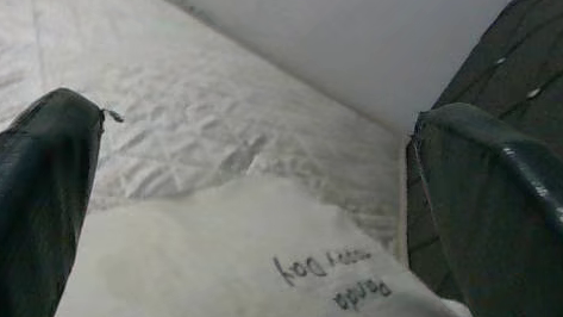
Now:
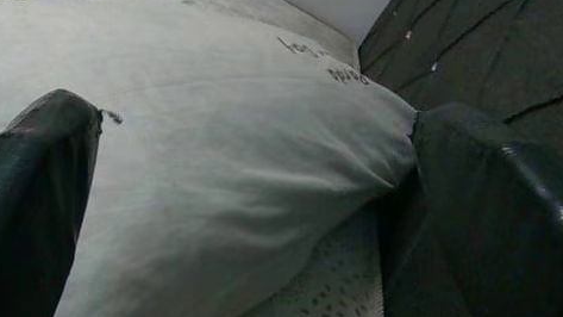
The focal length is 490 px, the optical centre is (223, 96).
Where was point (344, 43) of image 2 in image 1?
[389, 144]
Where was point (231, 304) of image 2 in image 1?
out of view
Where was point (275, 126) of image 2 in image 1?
out of view
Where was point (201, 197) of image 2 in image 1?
out of view
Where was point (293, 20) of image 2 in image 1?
[333, 122]
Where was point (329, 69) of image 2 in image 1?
[336, 296]
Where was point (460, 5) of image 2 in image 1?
hidden
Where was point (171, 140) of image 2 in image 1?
out of view
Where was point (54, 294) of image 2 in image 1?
on the gripper
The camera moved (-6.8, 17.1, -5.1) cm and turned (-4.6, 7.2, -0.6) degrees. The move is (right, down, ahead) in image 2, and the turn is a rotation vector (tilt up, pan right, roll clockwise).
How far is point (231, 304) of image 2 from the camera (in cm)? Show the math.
Same point in image 1: out of view, so can't triangulate
Depth by eye ~ 31.4 cm
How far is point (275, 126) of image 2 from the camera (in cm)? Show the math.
Same point in image 1: out of view, so can't triangulate
Depth by eye ~ 37.2 cm
